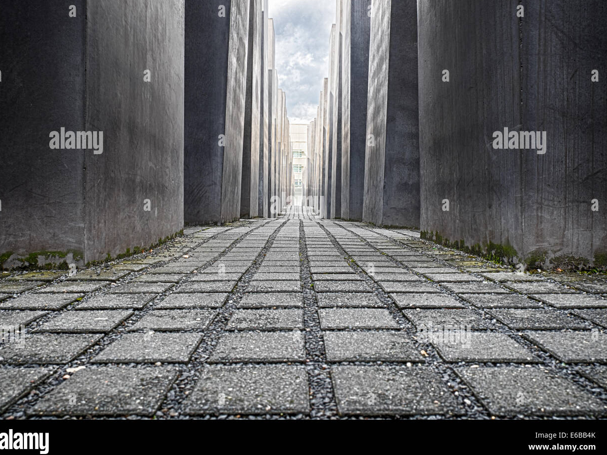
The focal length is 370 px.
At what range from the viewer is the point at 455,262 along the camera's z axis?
3946 mm

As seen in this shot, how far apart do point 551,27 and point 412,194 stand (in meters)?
5.45

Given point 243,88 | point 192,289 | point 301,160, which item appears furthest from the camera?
point 301,160

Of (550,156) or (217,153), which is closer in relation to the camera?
(550,156)

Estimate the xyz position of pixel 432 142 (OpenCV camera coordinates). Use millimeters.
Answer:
(1923, -1262, 5620)

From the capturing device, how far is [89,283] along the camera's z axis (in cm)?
282

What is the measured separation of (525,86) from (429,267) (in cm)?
181

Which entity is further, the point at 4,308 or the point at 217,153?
the point at 217,153

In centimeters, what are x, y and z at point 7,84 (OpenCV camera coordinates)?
(-252, -122, 314)

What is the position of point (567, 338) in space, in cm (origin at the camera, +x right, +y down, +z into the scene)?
(121, 51, 173)

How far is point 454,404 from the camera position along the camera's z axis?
1161 mm

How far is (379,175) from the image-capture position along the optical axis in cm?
916

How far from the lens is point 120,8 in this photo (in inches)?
147

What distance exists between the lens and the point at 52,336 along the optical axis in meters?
1.71

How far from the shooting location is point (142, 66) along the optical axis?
14.3 ft

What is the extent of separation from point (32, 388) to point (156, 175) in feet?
13.2

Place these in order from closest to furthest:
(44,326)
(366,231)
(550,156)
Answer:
(44,326)
(550,156)
(366,231)

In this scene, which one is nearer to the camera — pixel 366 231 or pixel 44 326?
pixel 44 326

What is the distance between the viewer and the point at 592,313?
213 cm

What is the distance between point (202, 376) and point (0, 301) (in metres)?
1.82

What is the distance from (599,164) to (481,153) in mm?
1025

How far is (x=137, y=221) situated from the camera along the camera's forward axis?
4311 millimetres
